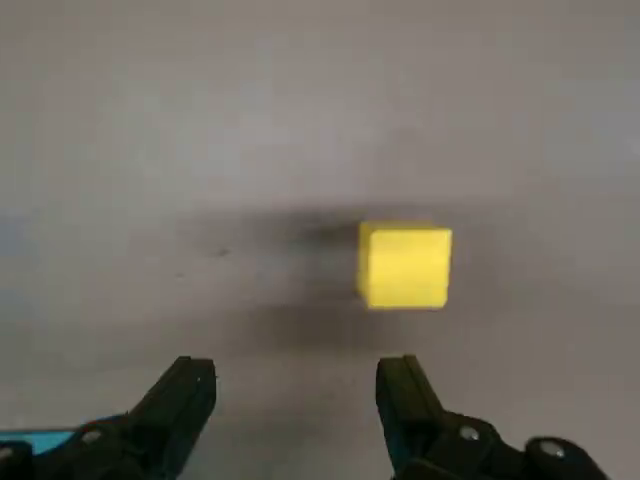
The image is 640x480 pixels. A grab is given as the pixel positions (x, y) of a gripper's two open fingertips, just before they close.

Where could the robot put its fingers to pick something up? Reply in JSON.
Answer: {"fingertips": [[397, 322], [400, 194]]}

